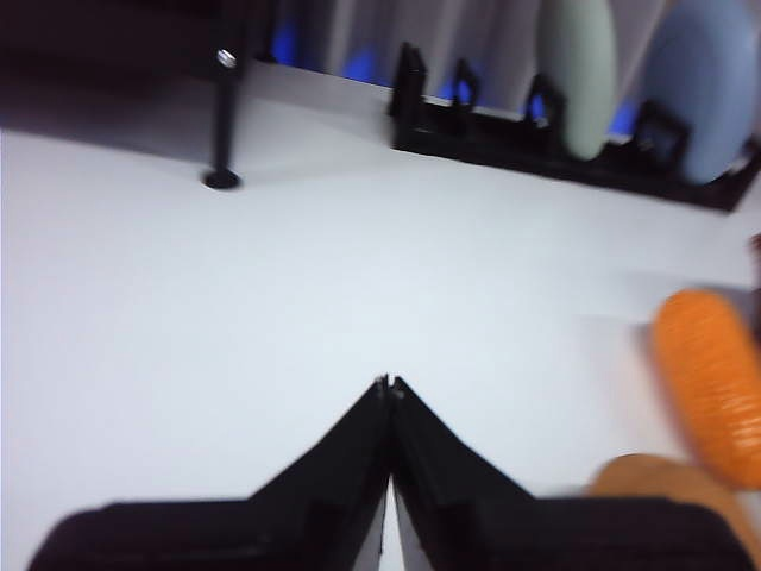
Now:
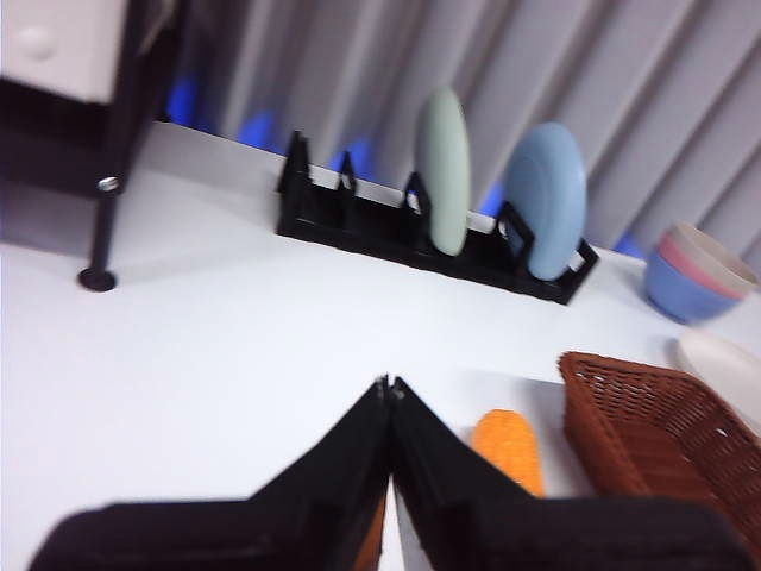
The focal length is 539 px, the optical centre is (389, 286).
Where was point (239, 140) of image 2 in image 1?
[344, 76]
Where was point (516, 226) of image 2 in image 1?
[666, 122]
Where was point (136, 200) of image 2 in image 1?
[251, 121]
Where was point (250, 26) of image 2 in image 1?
out of view
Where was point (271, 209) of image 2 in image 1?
[385, 129]
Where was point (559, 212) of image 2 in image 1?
[722, 89]
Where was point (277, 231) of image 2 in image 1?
[393, 145]
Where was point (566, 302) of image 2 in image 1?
[732, 208]
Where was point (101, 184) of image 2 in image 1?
[219, 56]
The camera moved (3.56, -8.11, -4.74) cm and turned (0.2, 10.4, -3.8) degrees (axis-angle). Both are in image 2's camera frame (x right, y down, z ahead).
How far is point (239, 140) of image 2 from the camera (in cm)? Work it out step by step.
In image 1: (344, 76)
Lens distortion: small
Corrected for the turn = (344, 76) rotated by (-0.2, -10.4, 3.8) degrees = (258, 66)
Parallax in y = 66 - 140 = -74 px
Pixels from centre = 66 - 286 = -220 px
Depth = (focal length · move down - pixels from centre · move ahead) / parallax = (539 · (-8.11) - (-220) · (-4.74)) / (-74) = (-4371.29 - 1042.8) / (-74) = -5414.09 / (-74) = 73.2 cm
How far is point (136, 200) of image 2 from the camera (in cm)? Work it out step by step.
In image 1: (251, 121)
Lens distortion: small
Corrected for the turn = (251, 121) rotated by (-0.2, -10.4, 3.8) degrees = (153, 100)
Parallax in y = 100 - 200 = -100 px
Pixels from centre = 100 - 286 = -186 px
Depth = (focal length · move down - pixels from centre · move ahead) / parallax = (539 · (-8.11) - (-186) · (-4.74)) / (-100) = (-4371.29 - 881.64) / (-100) = -5252.93 / (-100) = 52.5 cm
